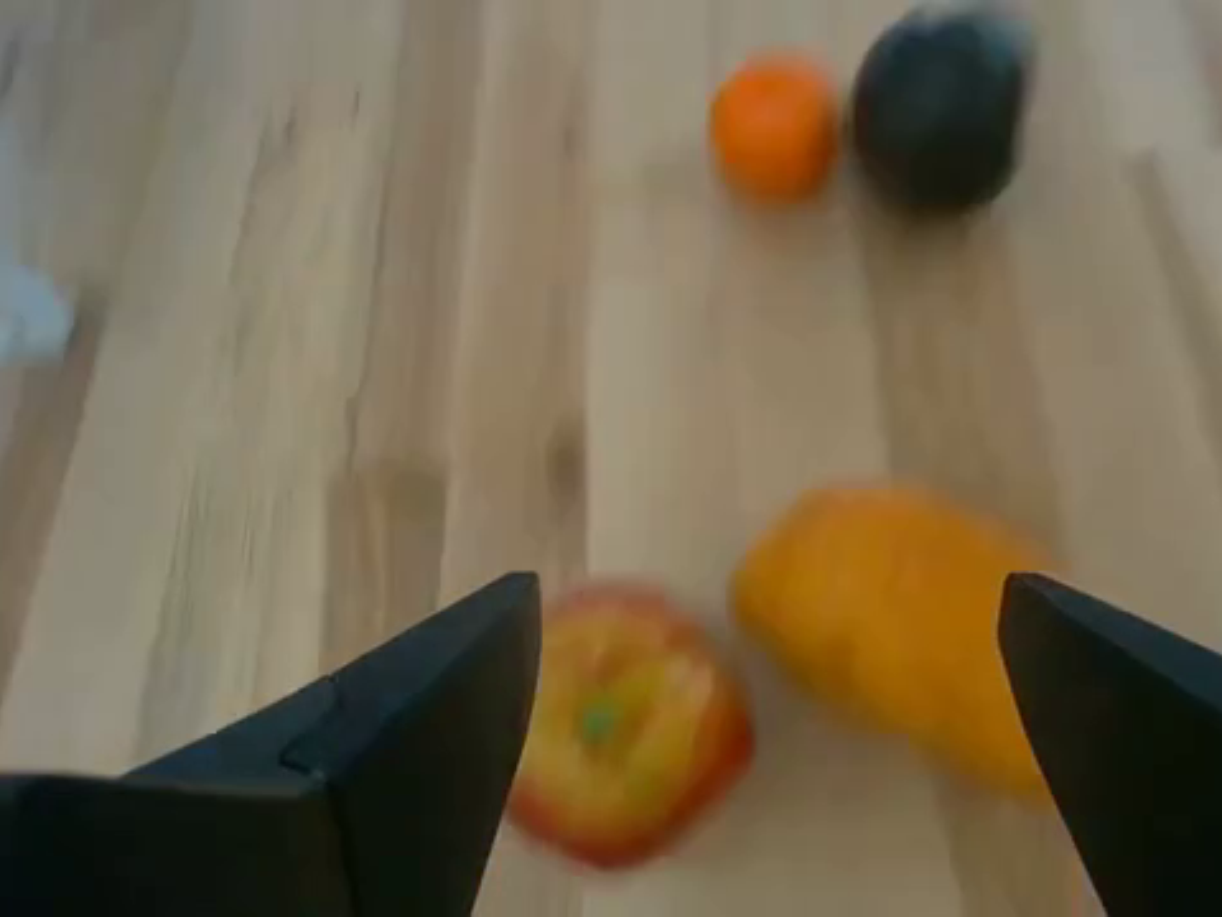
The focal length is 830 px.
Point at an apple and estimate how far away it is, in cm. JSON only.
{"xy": [625, 722], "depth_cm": 17.0}
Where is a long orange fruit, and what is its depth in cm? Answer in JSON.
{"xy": [897, 625], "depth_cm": 17.7}
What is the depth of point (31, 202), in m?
0.318
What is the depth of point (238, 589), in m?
0.248
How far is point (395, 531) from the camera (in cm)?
25.0
